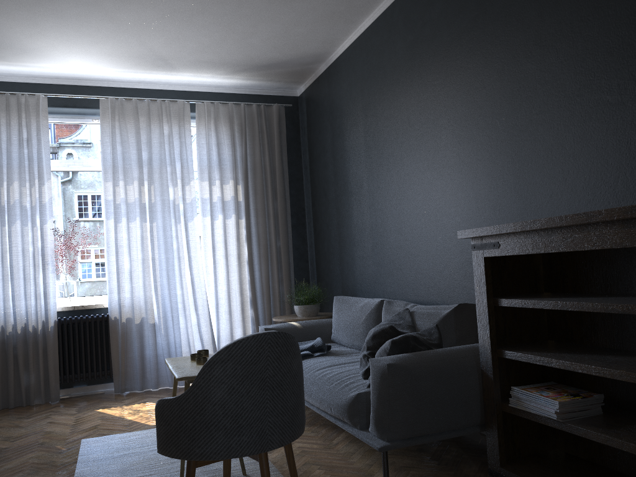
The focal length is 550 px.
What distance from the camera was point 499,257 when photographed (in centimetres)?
261

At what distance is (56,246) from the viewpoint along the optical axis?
17.5 feet

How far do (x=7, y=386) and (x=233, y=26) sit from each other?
362 cm

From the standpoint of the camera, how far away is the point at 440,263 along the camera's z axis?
3.62m

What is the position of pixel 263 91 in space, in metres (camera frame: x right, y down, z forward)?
(-0.59, -1.68, 5.93)

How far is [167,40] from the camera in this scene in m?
4.56

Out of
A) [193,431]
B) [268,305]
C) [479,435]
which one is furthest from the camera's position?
[268,305]

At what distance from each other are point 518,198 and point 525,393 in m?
1.05

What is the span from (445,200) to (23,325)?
3798 mm

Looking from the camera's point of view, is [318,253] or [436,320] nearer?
[436,320]

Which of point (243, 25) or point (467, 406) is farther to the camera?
point (243, 25)

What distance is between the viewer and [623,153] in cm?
229

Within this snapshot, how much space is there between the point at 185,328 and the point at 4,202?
6.37 ft

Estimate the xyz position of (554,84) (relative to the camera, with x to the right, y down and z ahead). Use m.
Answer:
(1.13, -0.78, 2.63)

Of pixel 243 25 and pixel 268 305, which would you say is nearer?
pixel 243 25

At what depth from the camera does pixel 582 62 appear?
247 cm

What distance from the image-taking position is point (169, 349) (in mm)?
5242

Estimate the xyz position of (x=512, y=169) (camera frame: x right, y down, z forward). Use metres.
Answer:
(1.04, -0.41, 2.93)

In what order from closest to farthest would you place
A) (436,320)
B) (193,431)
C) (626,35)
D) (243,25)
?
(193,431) → (626,35) → (436,320) → (243,25)

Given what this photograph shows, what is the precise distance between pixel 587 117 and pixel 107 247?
165 inches

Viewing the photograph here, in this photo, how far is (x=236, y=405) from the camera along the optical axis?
203cm

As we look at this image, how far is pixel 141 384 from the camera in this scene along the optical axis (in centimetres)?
512

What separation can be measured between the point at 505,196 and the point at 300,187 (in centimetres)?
329
